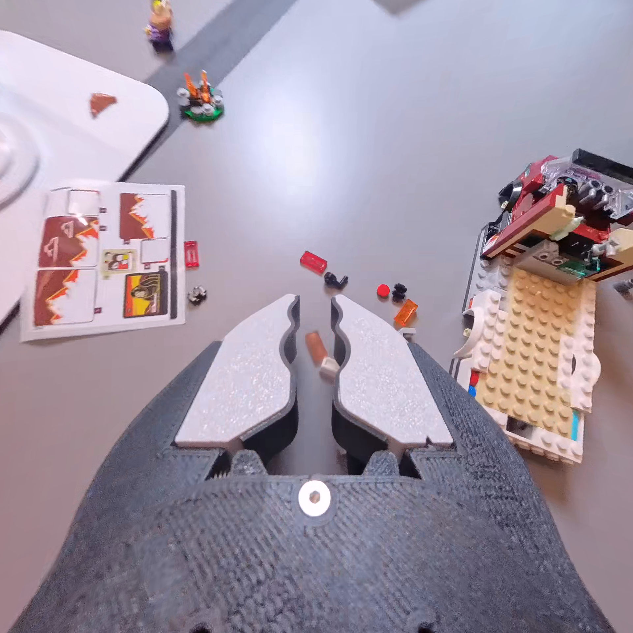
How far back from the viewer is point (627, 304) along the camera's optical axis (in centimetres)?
18.7

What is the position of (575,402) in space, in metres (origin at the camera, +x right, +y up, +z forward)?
(0.137, -0.045, 0.140)

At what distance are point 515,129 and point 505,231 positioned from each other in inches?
5.55

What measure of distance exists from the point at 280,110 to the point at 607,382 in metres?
0.30

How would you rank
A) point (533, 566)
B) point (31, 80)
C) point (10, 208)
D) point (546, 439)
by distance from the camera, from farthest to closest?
point (31, 80) → point (10, 208) → point (546, 439) → point (533, 566)

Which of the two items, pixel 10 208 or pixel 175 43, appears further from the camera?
pixel 175 43

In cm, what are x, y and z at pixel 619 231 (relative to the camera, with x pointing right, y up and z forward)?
(16.4, 4.6, 14.3)

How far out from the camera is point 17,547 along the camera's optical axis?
0.388 ft

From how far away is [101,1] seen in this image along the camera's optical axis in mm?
225

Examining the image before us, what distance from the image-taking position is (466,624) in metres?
0.04

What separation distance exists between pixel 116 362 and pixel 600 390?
28.8 centimetres

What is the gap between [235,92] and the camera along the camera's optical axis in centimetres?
21.1

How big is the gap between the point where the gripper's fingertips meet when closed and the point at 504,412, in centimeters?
11.4

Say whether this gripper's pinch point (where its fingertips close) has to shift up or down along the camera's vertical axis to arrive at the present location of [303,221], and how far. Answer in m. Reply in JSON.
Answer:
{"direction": "up", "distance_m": 0.056}

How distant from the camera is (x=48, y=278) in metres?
0.15

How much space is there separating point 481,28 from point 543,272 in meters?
0.28

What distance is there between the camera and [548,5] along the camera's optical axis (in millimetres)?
289

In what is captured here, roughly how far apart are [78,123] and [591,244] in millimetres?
331

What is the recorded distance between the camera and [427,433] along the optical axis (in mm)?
65

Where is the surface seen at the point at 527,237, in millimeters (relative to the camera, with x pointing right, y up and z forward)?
(120, 45, 152)

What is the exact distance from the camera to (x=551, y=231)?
14.3 centimetres

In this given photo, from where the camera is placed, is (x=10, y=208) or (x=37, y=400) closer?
(x=37, y=400)

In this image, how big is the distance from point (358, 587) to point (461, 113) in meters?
0.31

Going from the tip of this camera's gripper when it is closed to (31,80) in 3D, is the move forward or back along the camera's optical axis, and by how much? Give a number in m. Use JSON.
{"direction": "forward", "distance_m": 0.044}

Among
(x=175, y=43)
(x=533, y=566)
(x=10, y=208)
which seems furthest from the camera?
(x=175, y=43)

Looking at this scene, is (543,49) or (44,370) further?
(543,49)

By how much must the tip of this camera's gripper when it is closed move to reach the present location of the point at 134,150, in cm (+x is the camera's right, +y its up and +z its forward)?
(-12.4, 10.4, 3.7)
